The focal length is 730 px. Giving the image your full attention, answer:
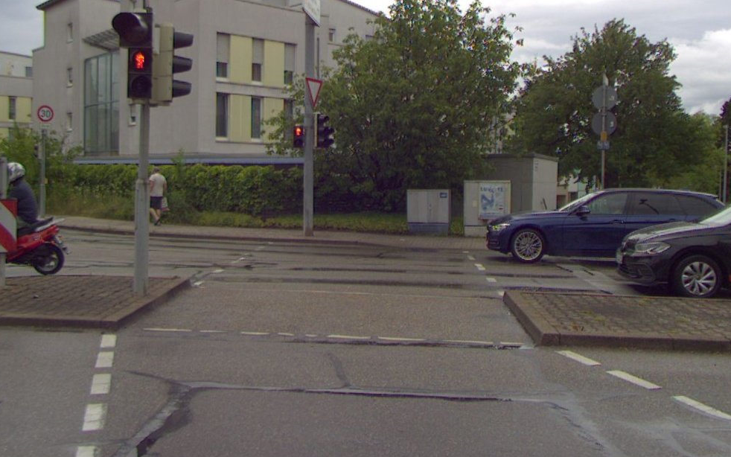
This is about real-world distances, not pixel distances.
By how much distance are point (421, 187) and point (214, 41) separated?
62.5 feet

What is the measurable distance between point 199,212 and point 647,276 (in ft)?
47.9

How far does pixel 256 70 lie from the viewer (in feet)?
119

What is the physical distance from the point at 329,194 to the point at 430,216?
16.0 feet

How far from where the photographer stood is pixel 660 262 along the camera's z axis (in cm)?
1011

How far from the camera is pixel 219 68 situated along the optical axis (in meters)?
34.8

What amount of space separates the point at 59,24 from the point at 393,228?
121 feet

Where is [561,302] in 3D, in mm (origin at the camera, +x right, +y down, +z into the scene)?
(2031, 734, 7812)

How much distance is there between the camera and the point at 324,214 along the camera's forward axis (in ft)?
68.2

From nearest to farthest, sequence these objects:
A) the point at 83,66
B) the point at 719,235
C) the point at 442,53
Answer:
the point at 719,235 → the point at 442,53 → the point at 83,66

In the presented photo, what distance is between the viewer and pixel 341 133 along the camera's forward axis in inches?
836

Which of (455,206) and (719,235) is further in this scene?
(455,206)

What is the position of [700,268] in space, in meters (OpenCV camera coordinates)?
(4.35, 0.48, 9.86)

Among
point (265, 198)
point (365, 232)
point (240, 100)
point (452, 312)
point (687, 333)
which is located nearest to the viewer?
point (687, 333)

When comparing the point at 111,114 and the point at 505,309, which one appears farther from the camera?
the point at 111,114

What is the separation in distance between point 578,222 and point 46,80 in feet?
143

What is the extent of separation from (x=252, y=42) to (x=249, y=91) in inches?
92.4

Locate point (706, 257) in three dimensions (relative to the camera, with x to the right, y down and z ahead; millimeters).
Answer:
(4394, 356, 9783)

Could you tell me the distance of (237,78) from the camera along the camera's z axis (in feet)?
116

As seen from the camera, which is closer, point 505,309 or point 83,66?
point 505,309

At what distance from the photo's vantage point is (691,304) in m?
8.04

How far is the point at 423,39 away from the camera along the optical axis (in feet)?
64.8

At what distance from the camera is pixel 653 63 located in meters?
37.7
